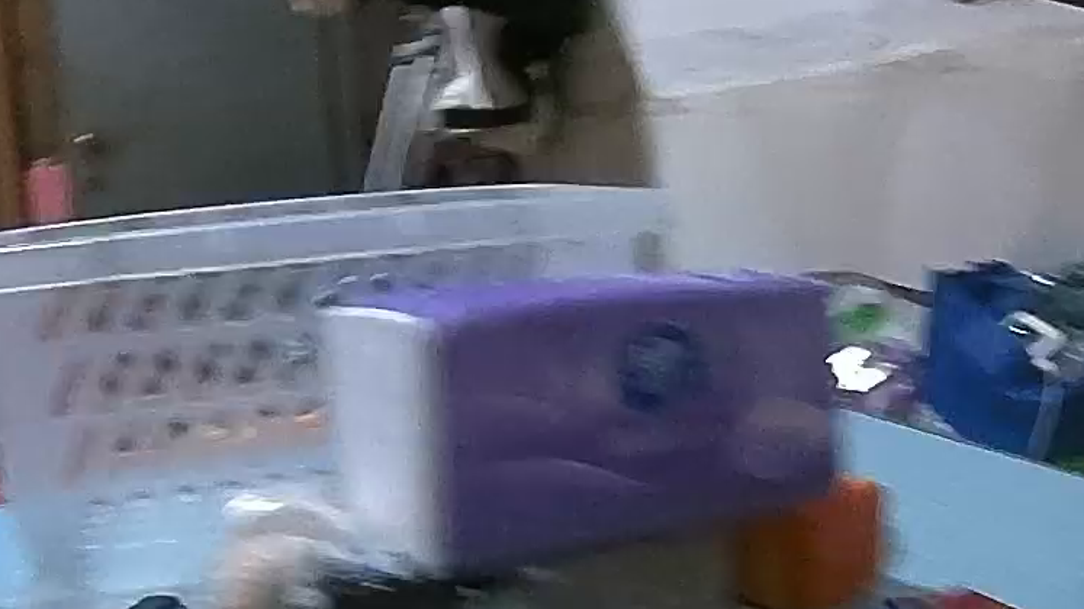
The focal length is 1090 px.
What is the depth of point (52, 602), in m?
0.36
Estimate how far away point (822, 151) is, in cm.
117.2
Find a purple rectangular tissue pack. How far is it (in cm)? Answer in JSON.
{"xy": [507, 422], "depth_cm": 25.6}
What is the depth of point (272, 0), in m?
2.70
